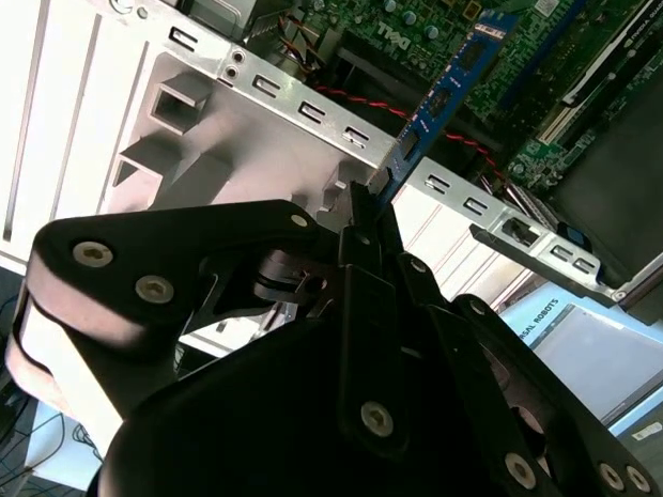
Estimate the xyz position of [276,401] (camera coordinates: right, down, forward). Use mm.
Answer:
(-9, 25, 70)

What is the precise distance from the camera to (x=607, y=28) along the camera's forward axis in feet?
0.786

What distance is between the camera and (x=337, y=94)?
189 mm

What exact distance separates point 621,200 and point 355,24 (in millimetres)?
223

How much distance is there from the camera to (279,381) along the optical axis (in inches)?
2.89

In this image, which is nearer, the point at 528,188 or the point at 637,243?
the point at 637,243

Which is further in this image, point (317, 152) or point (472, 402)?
point (317, 152)

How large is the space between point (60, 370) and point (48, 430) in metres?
2.268

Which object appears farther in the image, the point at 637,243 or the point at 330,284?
the point at 637,243

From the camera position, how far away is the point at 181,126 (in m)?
0.325

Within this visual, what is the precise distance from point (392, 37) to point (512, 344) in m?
0.261

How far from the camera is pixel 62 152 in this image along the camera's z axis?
0.383 metres

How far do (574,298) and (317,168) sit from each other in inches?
10.53

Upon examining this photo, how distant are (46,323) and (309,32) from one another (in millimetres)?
258

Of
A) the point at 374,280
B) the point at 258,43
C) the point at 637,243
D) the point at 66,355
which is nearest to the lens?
the point at 66,355

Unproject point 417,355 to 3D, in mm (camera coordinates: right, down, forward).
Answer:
(20, 24, 97)

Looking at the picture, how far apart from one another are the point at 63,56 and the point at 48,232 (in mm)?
345

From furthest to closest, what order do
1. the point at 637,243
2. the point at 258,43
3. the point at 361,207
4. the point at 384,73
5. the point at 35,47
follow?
the point at 35,47
the point at 637,243
the point at 258,43
the point at 384,73
the point at 361,207

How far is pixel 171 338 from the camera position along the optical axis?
0.248 ft

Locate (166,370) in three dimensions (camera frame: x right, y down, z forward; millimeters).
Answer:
(-30, 22, 77)

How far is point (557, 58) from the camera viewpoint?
0.274m

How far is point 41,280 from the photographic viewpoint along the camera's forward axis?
0.072 m

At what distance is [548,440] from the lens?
0.098 meters
